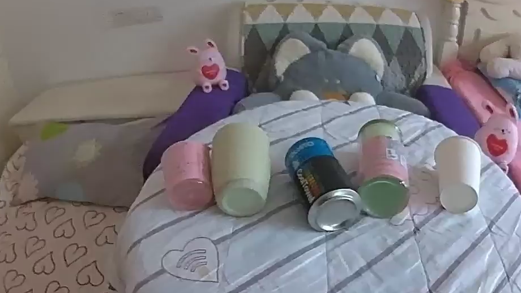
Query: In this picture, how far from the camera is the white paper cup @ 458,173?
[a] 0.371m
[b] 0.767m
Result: [a] 0.371m
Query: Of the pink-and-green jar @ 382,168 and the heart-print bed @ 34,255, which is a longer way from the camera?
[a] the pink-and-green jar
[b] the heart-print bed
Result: [b] the heart-print bed
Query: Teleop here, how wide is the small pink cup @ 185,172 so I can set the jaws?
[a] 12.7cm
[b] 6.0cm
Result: [b] 6.0cm
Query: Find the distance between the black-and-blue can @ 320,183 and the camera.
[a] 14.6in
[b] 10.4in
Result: [a] 14.6in
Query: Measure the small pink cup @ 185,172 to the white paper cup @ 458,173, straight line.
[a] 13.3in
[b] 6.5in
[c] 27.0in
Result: [a] 13.3in
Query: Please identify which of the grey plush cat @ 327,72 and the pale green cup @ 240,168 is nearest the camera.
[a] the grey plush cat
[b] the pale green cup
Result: [b] the pale green cup
